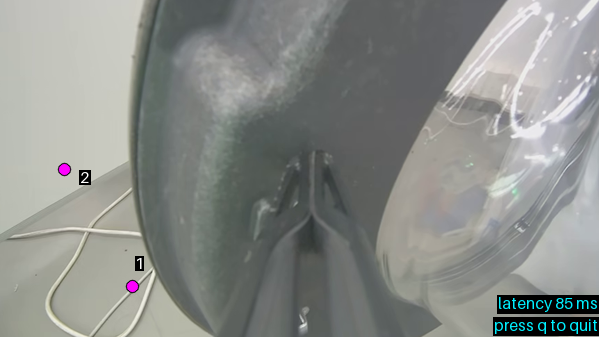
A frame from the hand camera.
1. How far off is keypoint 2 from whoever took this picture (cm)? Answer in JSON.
{"result_cm": 77.1}
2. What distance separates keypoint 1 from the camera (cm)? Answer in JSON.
{"result_cm": 70.7}
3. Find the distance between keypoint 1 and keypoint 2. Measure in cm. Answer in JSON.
{"result_cm": 30.0}
